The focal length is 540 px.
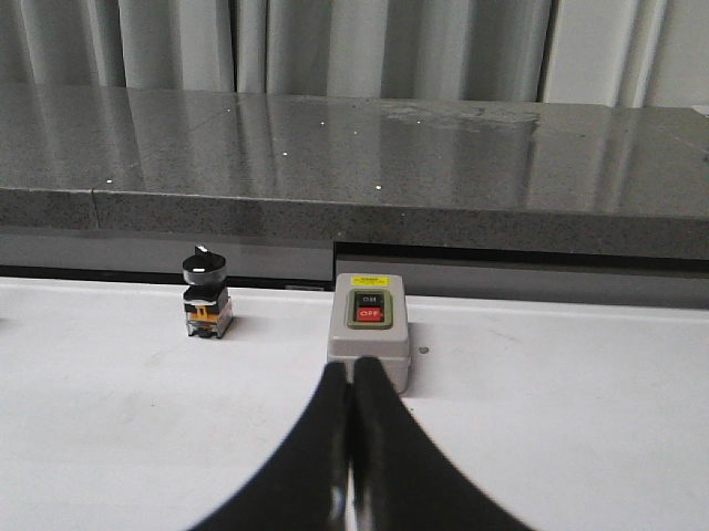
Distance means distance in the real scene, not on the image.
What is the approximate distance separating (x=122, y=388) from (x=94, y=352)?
0.058 metres

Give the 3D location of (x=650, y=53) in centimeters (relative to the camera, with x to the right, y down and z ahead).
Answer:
(53.0, -35.2, 97.3)

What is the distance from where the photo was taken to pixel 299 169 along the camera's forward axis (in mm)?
592

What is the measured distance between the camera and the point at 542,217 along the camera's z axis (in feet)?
1.599

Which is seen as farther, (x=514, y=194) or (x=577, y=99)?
(x=577, y=99)

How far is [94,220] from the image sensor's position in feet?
1.684

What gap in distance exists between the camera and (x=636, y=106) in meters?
1.018

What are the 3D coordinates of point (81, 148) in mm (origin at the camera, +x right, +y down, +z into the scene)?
(-314, -121, 640)

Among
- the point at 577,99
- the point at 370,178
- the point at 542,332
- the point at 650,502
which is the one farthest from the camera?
the point at 577,99

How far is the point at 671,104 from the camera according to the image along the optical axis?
1.027 meters

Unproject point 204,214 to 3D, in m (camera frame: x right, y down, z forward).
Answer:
(-0.136, -0.036, 0.506)

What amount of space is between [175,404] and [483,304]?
291 mm

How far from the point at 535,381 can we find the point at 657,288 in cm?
19.3

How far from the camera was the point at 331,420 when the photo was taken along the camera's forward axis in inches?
3.38

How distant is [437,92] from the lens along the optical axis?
3.549 ft

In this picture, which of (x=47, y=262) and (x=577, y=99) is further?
(x=577, y=99)

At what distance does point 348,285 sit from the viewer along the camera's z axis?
1.466 ft

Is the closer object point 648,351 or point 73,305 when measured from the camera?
point 648,351

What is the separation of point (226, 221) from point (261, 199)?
0.041 m

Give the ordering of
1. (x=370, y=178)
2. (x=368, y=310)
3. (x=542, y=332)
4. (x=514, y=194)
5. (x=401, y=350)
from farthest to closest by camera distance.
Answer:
(x=370, y=178), (x=514, y=194), (x=542, y=332), (x=368, y=310), (x=401, y=350)

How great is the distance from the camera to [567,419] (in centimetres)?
38.1

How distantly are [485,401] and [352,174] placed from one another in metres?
0.285

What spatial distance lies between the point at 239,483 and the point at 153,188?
0.300 metres
